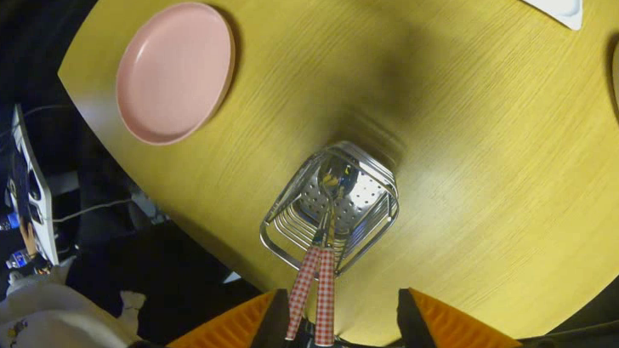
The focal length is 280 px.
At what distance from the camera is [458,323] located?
8.6cm

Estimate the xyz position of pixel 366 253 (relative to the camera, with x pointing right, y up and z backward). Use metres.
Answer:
(0.061, -0.100, -0.289)

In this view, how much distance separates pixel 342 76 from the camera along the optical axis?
0.26 m

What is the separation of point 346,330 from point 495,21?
0.47 metres

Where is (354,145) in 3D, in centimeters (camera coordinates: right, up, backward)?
(4.4, 3.2, -26.7)

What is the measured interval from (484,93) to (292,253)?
28.5 cm

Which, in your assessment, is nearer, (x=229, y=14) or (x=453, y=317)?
(x=453, y=317)

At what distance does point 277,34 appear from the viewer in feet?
0.88

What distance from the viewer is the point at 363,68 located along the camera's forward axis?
25.2 centimetres

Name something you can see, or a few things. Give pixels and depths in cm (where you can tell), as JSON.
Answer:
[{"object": "pink plate", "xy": [176, 72], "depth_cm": 30.7}, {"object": "wire cutlery holder", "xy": [331, 206]}]

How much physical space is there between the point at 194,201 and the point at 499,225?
0.36 metres

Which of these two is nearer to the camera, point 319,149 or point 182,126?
point 319,149

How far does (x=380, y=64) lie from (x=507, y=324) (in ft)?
1.35

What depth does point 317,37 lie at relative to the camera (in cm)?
25.8

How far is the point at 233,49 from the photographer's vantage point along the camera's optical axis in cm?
27.1

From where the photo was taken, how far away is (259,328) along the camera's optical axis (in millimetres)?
96

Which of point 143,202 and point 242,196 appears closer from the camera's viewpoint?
point 242,196

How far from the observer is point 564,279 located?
0.22 metres
